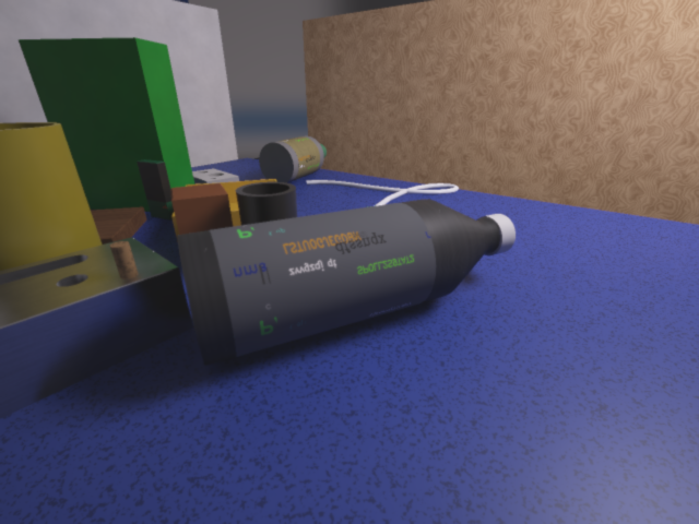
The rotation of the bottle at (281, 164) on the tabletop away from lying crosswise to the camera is 66°.
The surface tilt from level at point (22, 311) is 0°.
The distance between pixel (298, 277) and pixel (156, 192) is 30.1 centimetres.
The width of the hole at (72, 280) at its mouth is 1.3 centimetres.
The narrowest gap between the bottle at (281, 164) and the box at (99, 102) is 12.0 centimetres.
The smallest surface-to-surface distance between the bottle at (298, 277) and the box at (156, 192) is 22.0 centimetres.
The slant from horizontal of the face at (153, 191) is 90°.
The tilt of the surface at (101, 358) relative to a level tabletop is 90°.
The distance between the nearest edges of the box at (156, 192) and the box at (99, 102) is 0.9 centimetres.
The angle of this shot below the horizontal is 26°.
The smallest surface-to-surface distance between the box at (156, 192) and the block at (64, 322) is 16.4 centimetres.
